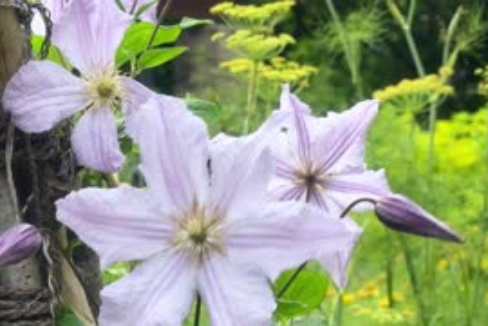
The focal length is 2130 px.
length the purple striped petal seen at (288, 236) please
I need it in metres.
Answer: 0.05 meters
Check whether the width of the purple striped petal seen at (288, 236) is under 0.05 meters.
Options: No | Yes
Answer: Yes
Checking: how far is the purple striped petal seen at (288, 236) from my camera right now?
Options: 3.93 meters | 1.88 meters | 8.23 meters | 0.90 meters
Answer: 0.90 meters
